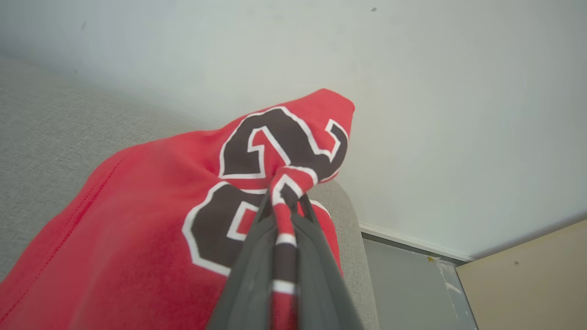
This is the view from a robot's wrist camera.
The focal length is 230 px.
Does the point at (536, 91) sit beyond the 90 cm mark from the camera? no
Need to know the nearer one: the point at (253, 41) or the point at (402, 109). point at (253, 41)
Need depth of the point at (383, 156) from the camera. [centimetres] 49.0
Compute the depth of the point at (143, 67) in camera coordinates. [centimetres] 36.8
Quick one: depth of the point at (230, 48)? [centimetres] 34.7
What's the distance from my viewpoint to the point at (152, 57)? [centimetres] 35.7
